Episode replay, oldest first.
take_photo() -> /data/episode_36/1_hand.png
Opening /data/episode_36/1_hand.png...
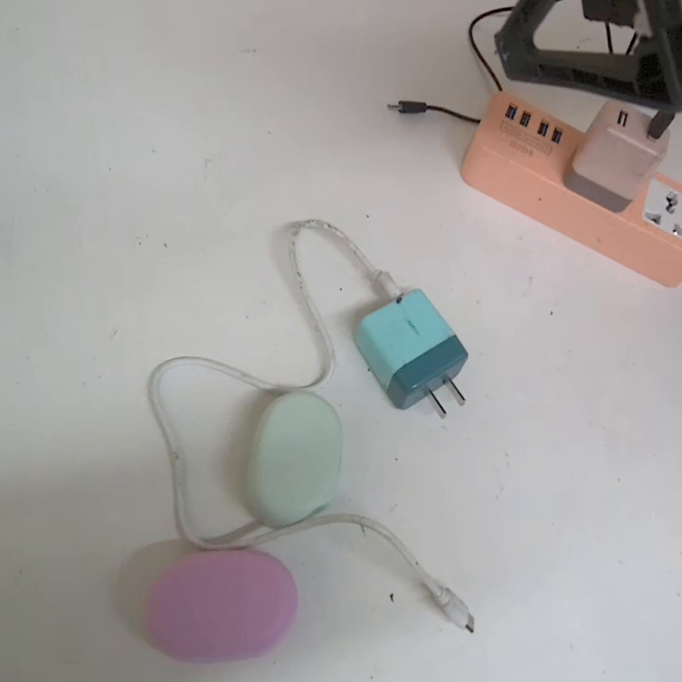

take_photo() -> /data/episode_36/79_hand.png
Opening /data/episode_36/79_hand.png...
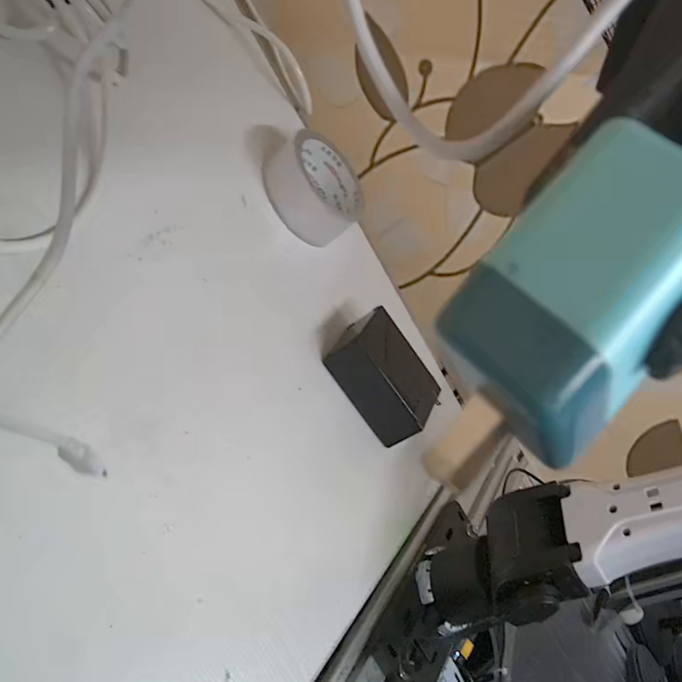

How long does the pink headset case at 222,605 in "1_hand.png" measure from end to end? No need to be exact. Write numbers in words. Six centimetres
